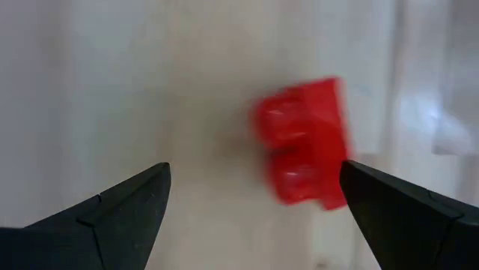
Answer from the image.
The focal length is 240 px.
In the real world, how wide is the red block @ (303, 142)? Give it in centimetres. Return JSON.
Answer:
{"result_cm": 4.3}
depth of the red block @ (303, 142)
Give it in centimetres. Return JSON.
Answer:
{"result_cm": 11.9}
